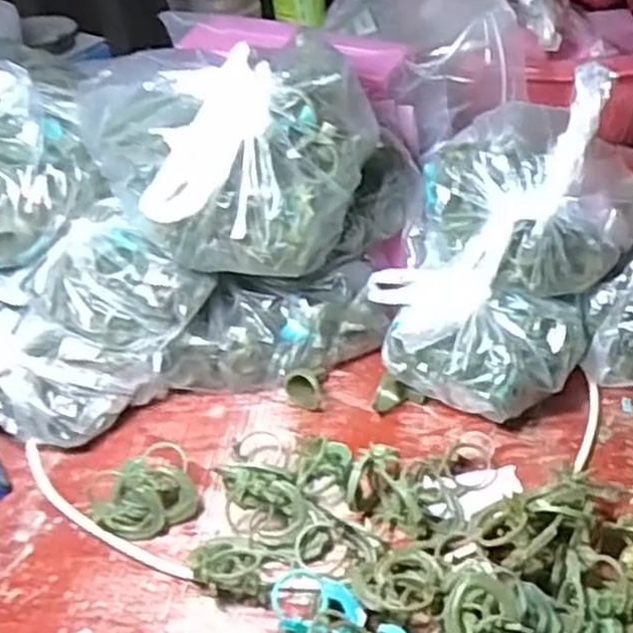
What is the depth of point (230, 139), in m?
0.372
